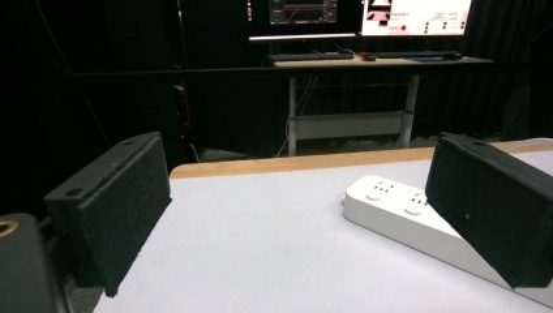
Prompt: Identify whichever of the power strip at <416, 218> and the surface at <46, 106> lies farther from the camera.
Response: The surface at <46, 106>

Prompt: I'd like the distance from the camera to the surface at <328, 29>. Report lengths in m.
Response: 1.523 meters

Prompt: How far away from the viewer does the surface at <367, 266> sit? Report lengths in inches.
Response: 10.3 inches

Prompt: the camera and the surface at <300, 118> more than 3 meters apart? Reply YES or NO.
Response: NO

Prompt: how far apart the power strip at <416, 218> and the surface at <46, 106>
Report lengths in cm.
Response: 129.5 centimeters

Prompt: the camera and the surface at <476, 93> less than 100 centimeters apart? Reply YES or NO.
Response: NO

